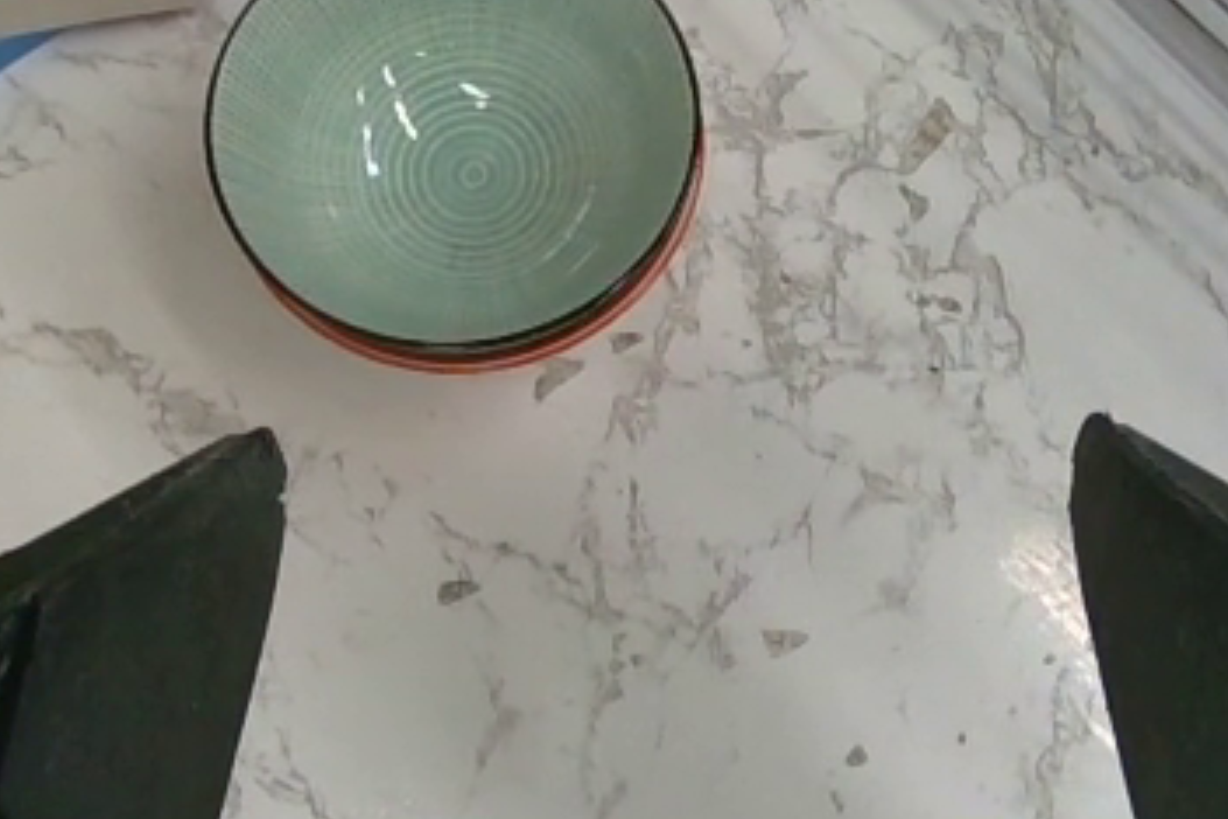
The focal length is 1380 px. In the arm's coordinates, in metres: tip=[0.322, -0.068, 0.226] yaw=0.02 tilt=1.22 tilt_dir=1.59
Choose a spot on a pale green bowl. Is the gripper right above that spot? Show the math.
Pale green bowl: at (453, 141)
Where the gripper would land: (688, 638)
Offset right in the image ≈ -0.061 m
Offset up in the image ≈ 0.124 m
Image right, in the arm's axes = (cos(yaw), sin(yaw)) = (cos(0.02), sin(0.02)) = (1.000, 0.020)
Image up, in the arm's axes = (-sin(yaw), cos(yaw)) = (-0.020, 1.000)
Move = offset right × image right + offset up × image up = -0.061 × (1.000, 0.020) + 0.124 × (-0.020, 1.000) = (-0.063, 0.123) m
New position = tip + move = (0.322, -0.068) + (-0.063, 0.123) = (0.259, 0.055) m
Distance to move = √((-0.063)² + 0.123²) = 0.138 m
Lined up (within 0.02 m)? 0.138 ≥ 0.02, so no
